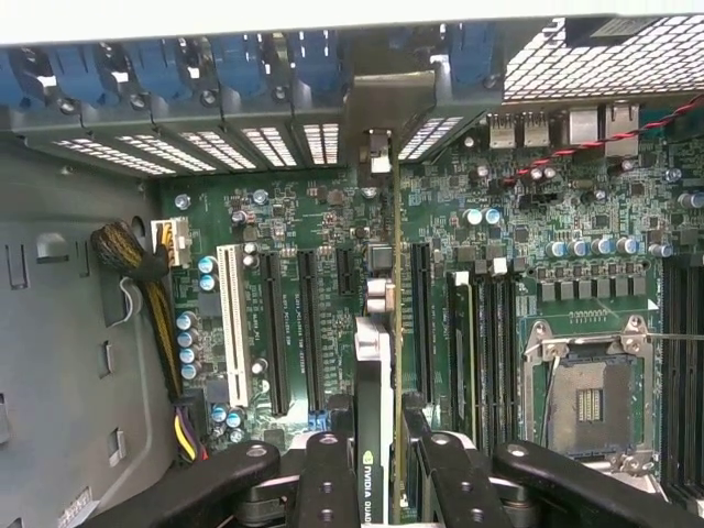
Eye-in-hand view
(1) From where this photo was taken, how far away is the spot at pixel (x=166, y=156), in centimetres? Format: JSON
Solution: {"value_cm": 17.4}
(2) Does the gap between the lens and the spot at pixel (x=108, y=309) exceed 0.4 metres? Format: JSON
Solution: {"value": false}
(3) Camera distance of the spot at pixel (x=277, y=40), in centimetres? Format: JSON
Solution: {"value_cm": 12.0}
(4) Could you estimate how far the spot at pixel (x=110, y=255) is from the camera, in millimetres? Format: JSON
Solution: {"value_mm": 164}
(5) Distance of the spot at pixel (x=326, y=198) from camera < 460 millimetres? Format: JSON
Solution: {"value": true}
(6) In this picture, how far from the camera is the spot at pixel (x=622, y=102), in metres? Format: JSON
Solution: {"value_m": 0.206}
